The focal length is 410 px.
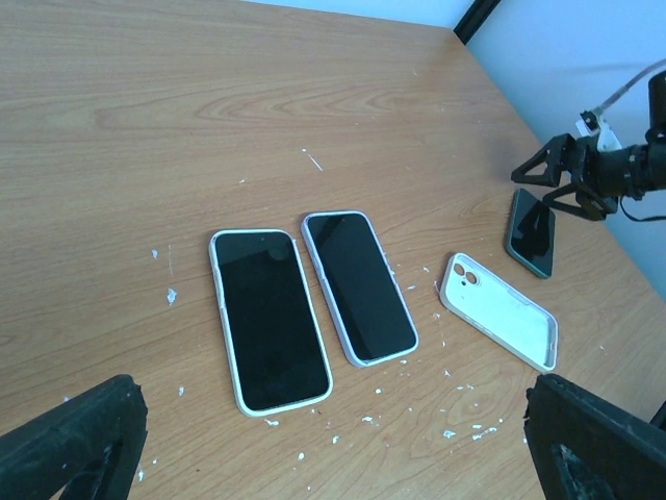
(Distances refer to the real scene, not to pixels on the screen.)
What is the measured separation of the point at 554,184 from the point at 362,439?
0.388 metres

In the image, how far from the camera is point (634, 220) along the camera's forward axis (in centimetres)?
66.7

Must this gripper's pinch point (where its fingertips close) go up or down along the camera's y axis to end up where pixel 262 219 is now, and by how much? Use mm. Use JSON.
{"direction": "up", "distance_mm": 65}

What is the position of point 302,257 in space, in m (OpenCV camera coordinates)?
(-0.025, 0.006, 0.378)

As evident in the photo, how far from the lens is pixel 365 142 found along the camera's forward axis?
19.84 inches

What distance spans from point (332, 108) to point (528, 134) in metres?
0.405

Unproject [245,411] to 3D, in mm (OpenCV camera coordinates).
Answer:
(-59, 113, 285)

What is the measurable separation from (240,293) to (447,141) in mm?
407

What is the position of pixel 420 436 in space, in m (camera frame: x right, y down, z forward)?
(0.077, 0.156, 0.341)

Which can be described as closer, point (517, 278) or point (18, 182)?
point (18, 182)

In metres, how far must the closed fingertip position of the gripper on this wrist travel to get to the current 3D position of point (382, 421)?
0.264

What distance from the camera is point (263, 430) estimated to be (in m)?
0.291

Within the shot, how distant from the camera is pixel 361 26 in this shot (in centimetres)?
64.8

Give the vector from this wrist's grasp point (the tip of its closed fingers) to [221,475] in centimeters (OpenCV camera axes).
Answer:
(-7.3, 11.2, 17.0)

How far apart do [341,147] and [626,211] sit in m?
0.523

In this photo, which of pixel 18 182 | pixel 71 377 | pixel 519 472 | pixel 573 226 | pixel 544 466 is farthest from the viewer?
pixel 573 226

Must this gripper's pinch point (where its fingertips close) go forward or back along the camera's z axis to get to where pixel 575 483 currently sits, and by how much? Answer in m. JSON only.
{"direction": "back", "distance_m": 0.017}

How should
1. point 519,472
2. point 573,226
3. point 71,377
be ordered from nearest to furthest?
1. point 71,377
2. point 519,472
3. point 573,226

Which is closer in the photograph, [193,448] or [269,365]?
[193,448]

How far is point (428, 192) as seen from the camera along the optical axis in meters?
0.510

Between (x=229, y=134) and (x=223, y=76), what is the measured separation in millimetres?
87

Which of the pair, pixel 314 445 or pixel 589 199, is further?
pixel 589 199

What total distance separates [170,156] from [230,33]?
220mm

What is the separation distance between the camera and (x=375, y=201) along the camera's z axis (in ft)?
1.505

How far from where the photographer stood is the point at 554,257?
560 mm

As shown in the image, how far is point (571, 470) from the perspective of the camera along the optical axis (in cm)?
7.9

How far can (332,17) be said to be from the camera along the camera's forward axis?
0.624m
